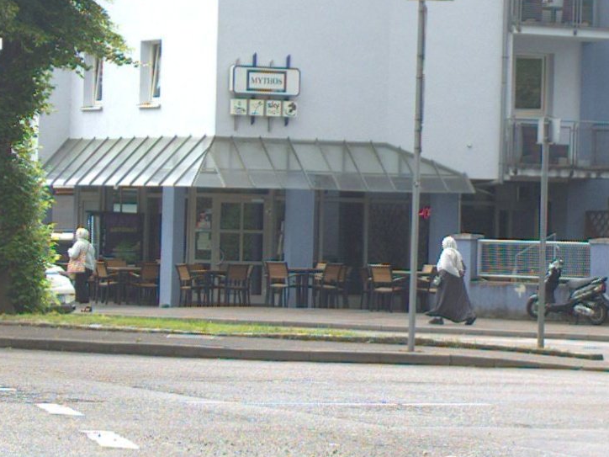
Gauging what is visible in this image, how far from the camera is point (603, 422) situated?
23210 millimetres

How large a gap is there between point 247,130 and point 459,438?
119 feet

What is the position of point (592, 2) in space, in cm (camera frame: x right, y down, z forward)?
(604, -469, 6077)

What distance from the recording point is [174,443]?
19.1 m

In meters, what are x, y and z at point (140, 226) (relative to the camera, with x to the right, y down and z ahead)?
(-3.60, -0.04, 63.09)

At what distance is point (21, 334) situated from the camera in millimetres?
33818

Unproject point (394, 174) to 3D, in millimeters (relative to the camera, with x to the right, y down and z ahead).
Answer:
(1789, -1078, 57971)

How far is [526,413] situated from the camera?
24263mm

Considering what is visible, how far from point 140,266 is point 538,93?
354 inches

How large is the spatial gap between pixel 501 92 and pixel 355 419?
120 ft

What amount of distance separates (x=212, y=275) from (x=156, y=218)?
235 inches

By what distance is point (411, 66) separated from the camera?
58323 millimetres

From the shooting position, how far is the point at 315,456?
18.3m

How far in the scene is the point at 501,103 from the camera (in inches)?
2306

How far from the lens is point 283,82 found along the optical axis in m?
56.7

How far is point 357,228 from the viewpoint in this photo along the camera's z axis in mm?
65905
